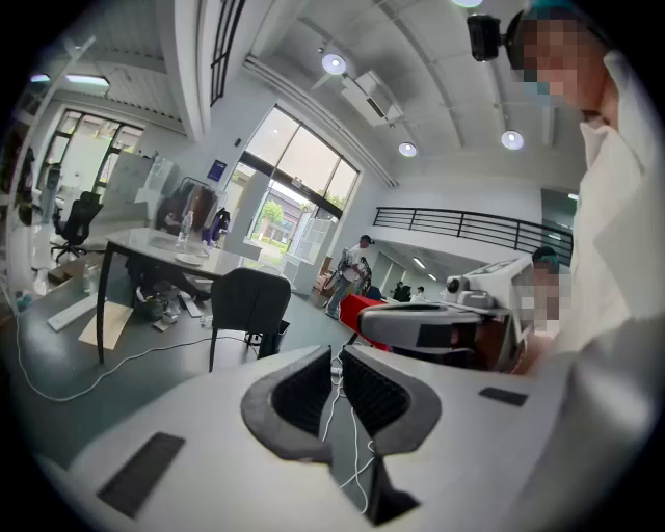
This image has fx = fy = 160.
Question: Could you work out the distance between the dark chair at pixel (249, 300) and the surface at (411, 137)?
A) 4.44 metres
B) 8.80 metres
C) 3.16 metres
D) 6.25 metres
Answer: D

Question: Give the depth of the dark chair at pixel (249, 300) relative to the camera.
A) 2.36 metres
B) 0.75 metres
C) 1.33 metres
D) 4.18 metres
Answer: B

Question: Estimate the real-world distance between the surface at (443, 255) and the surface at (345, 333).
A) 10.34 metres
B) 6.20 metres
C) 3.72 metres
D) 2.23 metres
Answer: C

